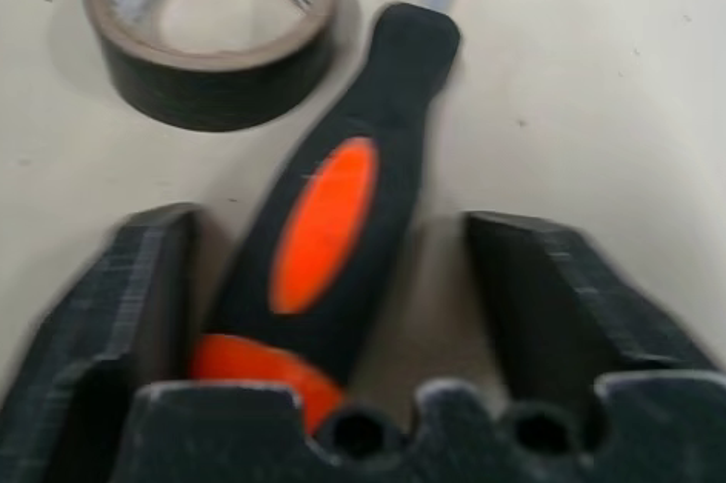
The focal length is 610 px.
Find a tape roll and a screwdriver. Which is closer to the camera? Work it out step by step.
Tape roll: at (214, 5), depth ≈ 13.2 cm
Screwdriver: at (337, 229), depth ≈ 9.6 cm
Compare the depths: 9.6 < 13.2
Closer to the camera: screwdriver
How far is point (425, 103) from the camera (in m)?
0.110
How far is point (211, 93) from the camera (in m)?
0.107
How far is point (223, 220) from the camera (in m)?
0.105
